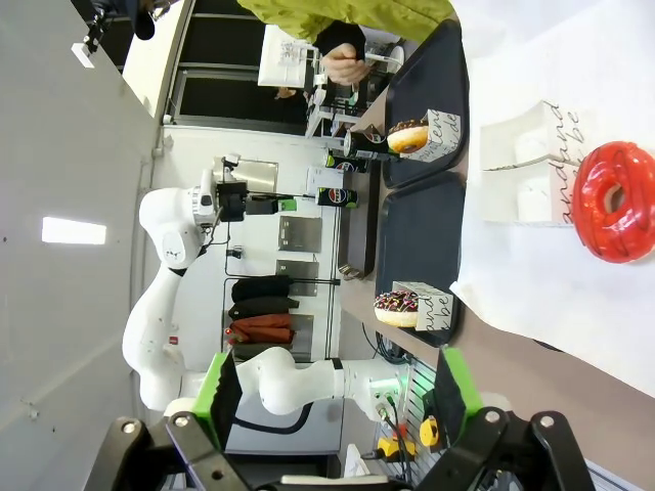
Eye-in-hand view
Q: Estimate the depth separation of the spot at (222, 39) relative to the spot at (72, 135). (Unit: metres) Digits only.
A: 1.90
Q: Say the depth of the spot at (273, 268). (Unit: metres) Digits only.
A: 4.17
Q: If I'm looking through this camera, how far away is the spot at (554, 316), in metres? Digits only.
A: 0.29
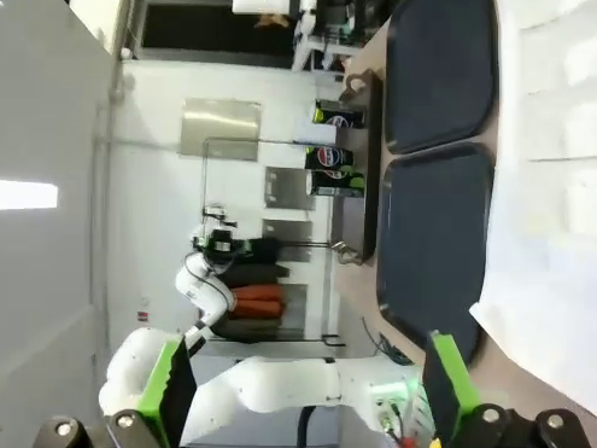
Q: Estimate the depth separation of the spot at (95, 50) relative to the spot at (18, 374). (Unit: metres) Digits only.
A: 0.93
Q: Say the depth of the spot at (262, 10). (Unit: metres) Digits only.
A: 2.46
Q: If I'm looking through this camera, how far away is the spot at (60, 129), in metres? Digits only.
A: 2.87
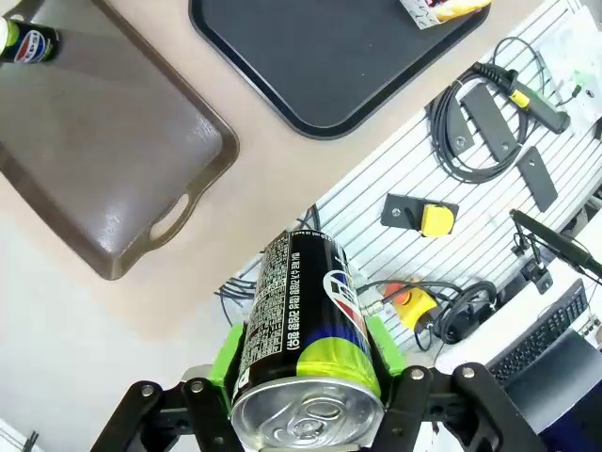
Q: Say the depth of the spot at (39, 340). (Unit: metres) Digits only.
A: 0.63
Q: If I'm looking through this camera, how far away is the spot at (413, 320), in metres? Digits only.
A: 0.62
